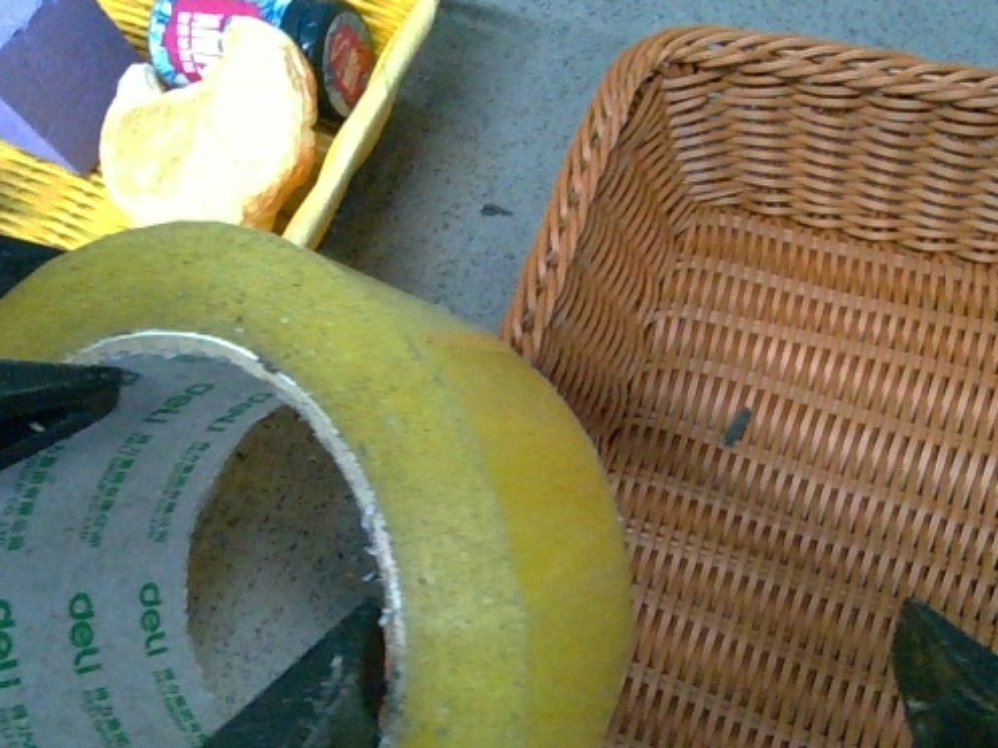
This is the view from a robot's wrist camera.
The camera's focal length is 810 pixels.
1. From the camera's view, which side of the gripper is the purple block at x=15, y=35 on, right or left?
Left.
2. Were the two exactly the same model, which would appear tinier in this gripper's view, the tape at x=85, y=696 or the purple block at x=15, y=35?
The purple block.
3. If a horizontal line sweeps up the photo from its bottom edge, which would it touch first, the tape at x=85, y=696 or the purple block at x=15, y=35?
The tape.
